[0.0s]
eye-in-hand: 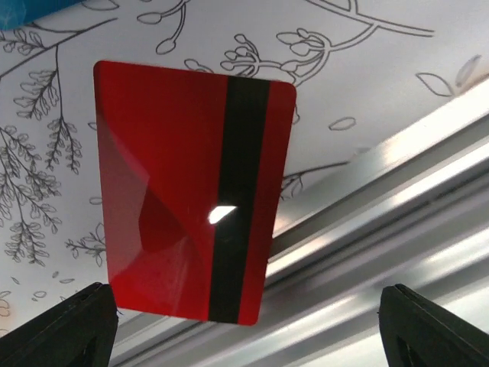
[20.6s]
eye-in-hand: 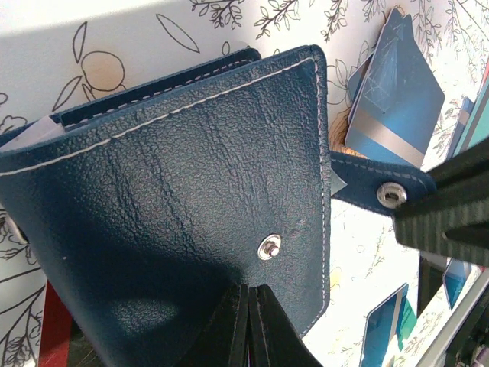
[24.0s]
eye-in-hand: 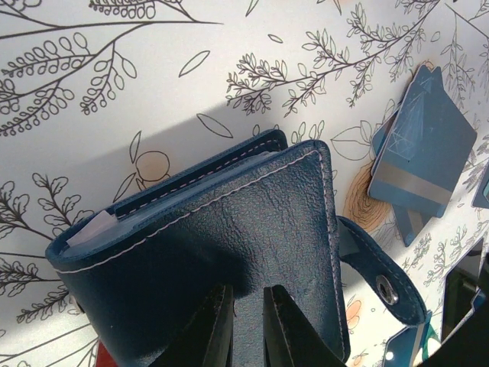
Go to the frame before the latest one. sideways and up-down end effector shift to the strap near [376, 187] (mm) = 43 right; 23 up
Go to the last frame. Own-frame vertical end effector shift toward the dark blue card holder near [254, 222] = up
